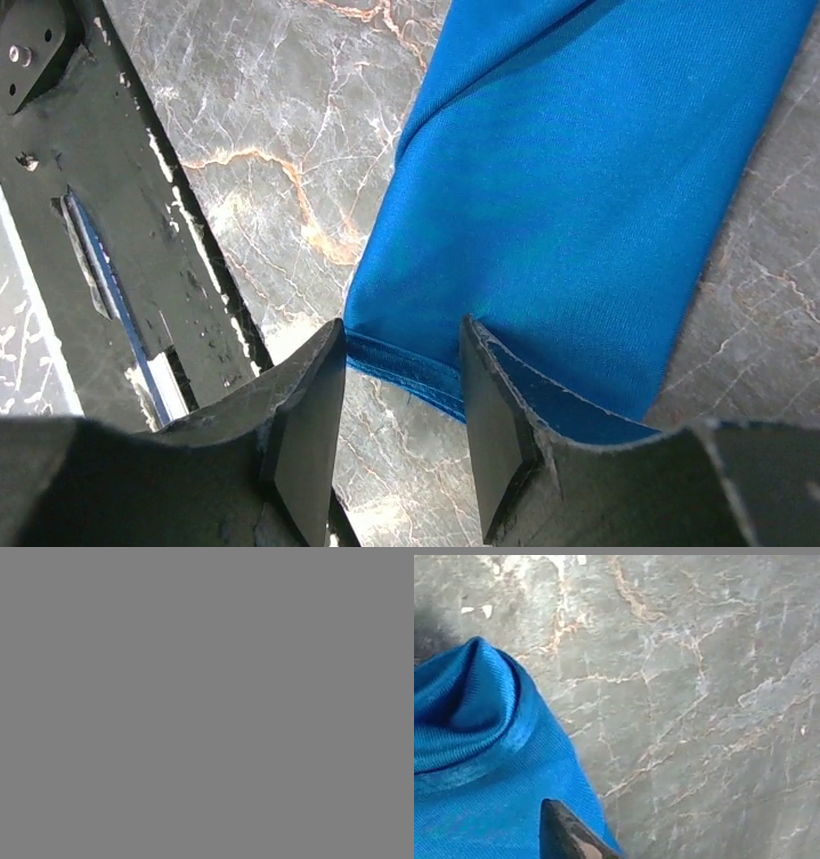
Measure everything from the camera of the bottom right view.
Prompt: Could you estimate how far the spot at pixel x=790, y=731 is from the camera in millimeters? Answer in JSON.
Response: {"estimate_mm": 286}

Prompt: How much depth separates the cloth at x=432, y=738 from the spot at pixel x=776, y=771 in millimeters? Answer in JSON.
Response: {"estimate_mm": 157}

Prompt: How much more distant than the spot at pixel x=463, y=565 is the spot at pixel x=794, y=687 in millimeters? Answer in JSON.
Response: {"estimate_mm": 132}

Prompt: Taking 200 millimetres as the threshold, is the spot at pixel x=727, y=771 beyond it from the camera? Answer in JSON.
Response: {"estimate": true}

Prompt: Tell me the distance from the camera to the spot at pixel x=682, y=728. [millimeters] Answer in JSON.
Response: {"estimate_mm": 228}

